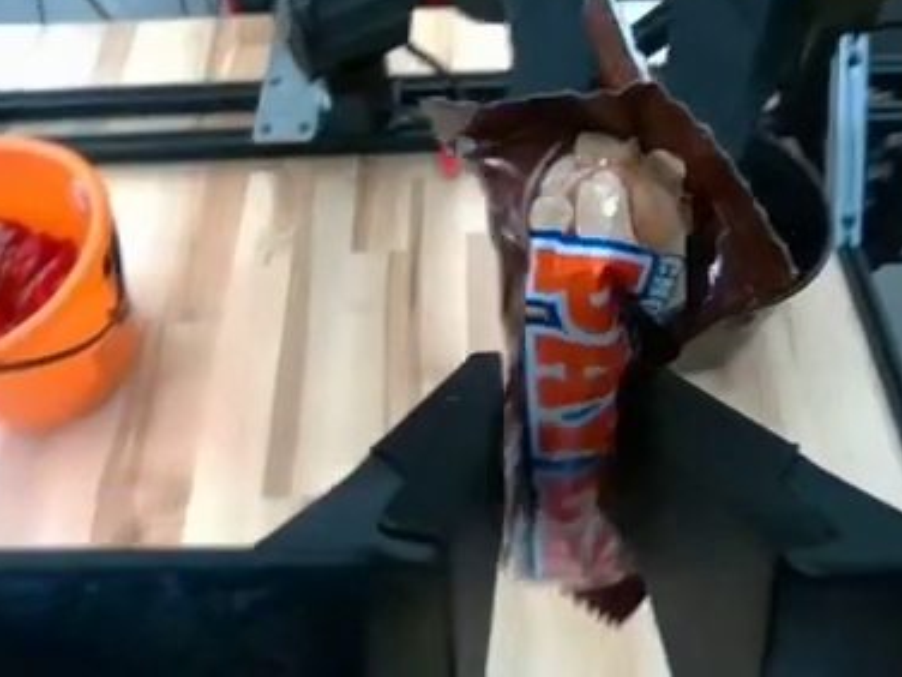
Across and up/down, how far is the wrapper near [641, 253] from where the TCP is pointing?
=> 0.2 inches to the right and 1.0 inches up, roughly.
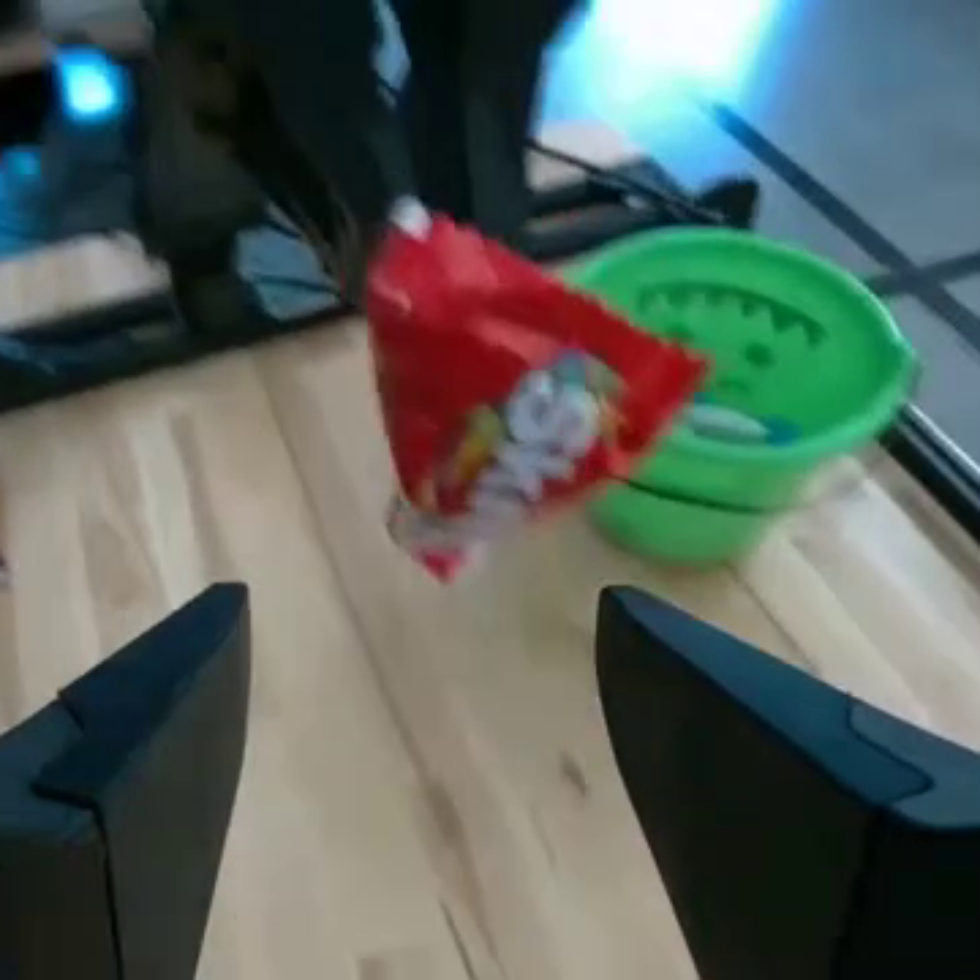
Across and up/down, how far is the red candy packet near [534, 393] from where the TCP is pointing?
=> 0.5 inches to the right and 1.0 inches up, roughly.
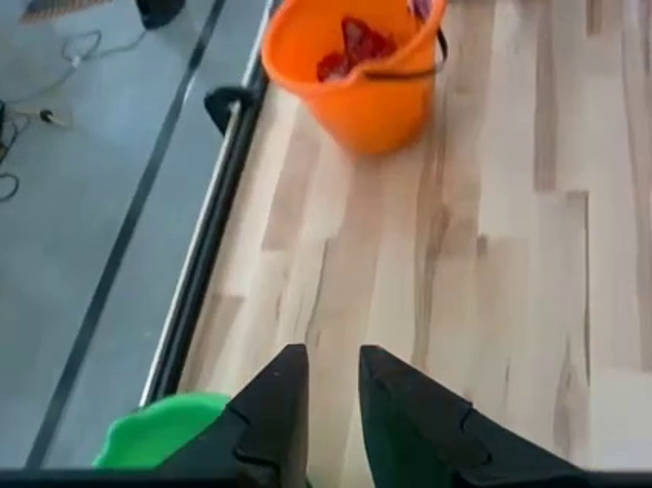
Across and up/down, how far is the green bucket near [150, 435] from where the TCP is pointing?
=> 4.2 inches to the left and 6.3 inches down, roughly.
